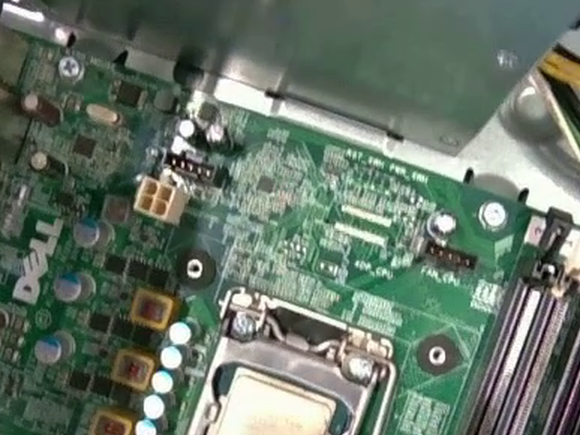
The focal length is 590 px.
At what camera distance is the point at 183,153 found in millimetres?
172

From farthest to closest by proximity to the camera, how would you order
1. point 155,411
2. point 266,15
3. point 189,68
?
point 189,68
point 155,411
point 266,15

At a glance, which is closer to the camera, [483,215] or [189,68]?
[483,215]

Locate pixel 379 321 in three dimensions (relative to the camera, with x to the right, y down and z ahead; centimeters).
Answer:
(2.6, 3.0, 17.0)

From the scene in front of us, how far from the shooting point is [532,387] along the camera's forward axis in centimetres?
16.1

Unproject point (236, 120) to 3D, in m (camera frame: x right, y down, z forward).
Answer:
(-0.016, -0.028, 0.182)

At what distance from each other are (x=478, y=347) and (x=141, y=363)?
0.098 meters

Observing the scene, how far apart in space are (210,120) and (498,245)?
0.092 meters

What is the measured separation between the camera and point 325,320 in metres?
0.170

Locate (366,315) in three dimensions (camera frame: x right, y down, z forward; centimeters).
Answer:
(2.2, 2.9, 17.1)

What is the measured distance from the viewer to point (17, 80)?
18.8 centimetres

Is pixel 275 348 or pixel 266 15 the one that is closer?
pixel 266 15

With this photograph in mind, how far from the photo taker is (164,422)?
0.171m

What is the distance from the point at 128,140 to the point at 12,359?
0.075m

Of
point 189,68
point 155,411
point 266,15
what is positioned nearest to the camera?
point 266,15

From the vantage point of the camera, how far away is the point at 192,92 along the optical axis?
7.23 inches

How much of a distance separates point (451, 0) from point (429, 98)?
1.85 inches

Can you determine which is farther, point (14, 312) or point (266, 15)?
point (14, 312)

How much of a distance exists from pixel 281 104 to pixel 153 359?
8.6 cm

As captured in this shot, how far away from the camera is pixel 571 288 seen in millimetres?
159

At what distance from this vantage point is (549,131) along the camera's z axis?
18.1 cm

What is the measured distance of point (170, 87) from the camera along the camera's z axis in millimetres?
185

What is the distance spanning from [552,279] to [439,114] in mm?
53
